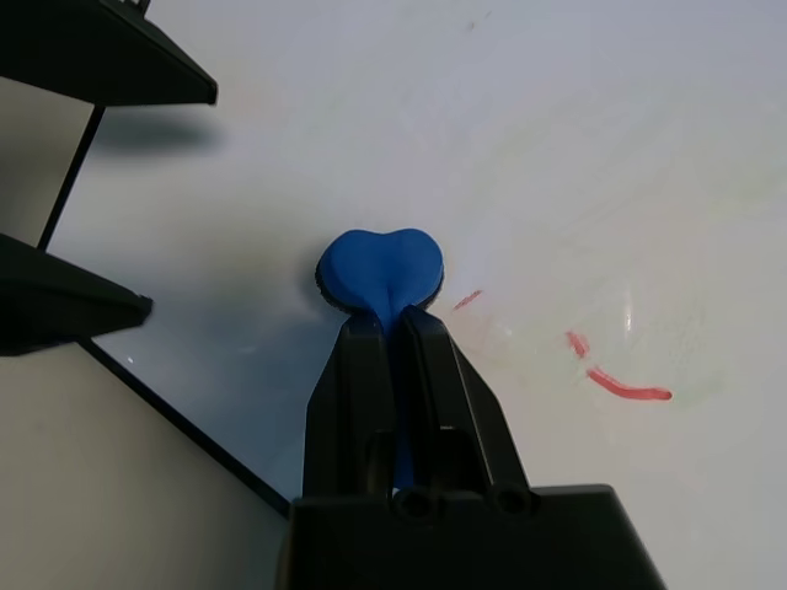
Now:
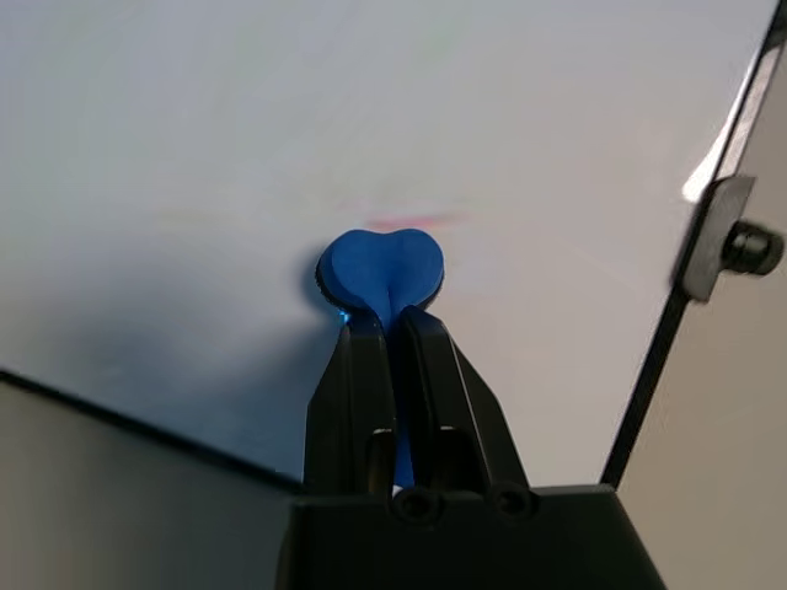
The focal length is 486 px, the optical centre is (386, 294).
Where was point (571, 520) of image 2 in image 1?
on the gripper
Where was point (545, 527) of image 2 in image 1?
on the gripper
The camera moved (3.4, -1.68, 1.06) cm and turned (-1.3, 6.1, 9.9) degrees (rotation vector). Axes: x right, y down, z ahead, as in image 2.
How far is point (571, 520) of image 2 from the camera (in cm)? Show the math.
In image 1: it moves with the camera, so can't triangulate
Depth by eye ≈ 6.7 cm
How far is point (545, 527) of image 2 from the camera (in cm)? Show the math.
In image 1: it moves with the camera, so can't triangulate
Depth by eye ≈ 6.5 cm
